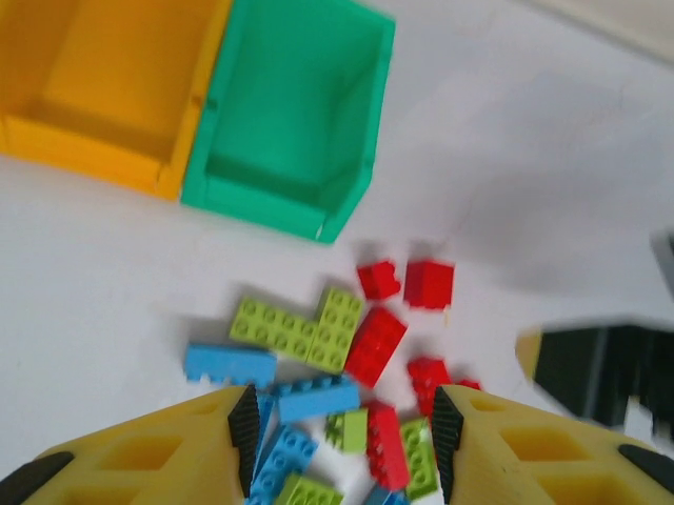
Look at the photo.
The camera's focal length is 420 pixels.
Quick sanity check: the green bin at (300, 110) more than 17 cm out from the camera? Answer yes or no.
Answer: Yes.
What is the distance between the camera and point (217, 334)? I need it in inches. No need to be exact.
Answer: 13 in.
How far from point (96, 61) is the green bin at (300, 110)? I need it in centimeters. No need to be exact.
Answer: 16 cm.
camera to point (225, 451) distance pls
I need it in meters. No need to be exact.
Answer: 0.07 m.
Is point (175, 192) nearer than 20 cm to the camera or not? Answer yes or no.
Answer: No.
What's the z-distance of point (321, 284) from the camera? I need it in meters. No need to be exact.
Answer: 0.36 m.
